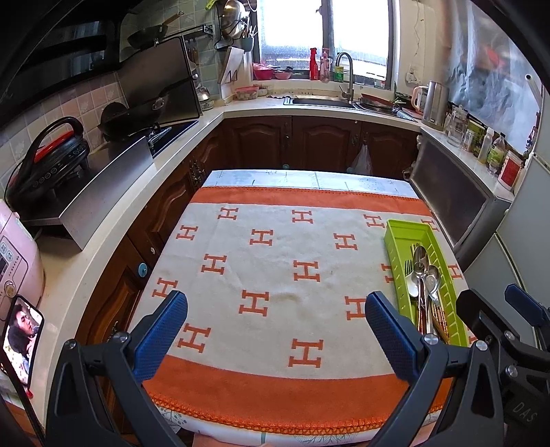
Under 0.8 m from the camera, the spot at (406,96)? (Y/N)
N
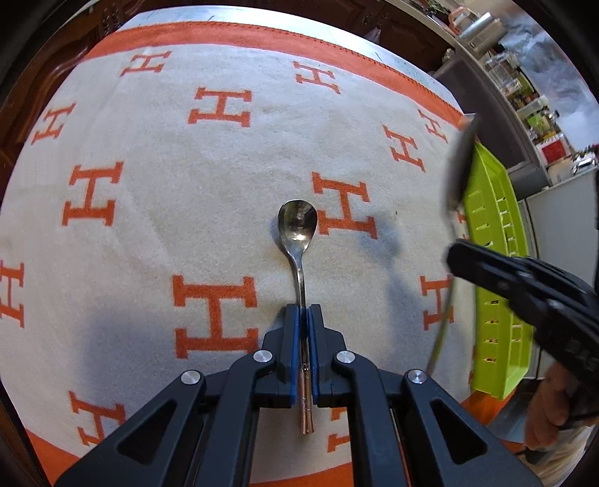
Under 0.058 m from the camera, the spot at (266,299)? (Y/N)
N
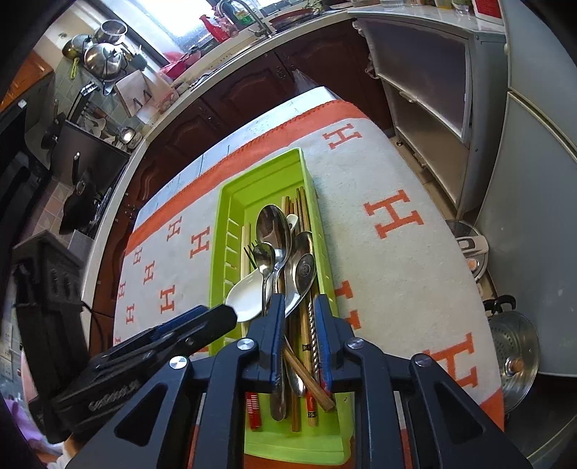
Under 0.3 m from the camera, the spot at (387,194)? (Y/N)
Y
